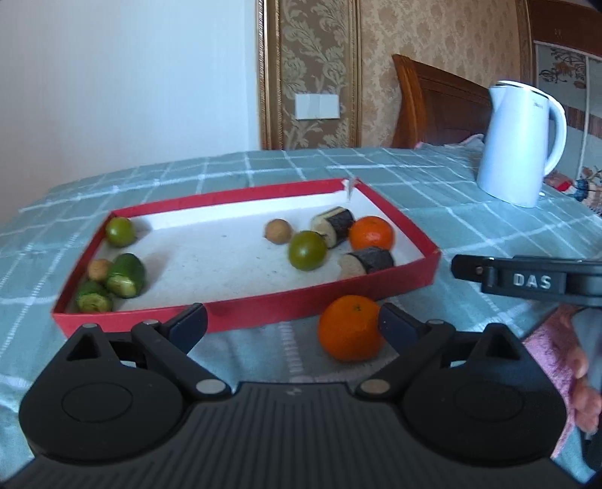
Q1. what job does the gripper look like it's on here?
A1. It seems to be picking up an orange, probably to put it with the other produce in the tray.

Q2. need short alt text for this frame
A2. Gripper reaching for fruit beside a tray

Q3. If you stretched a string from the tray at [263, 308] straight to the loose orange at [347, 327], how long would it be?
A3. 2.2 inches

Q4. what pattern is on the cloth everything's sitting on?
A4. It has pale crisscrossing lines on a blue-green background.

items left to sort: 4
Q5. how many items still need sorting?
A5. 4 items

